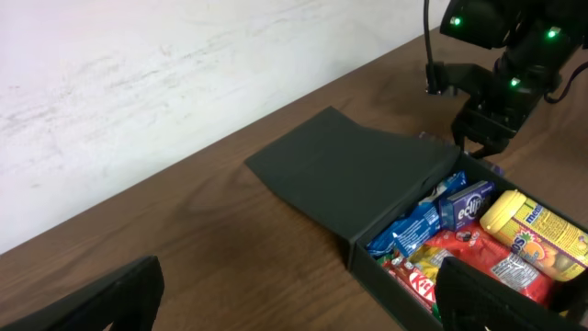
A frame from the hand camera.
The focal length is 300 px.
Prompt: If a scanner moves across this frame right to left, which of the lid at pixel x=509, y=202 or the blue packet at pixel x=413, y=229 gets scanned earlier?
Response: the lid

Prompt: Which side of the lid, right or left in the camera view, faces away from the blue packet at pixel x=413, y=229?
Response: right

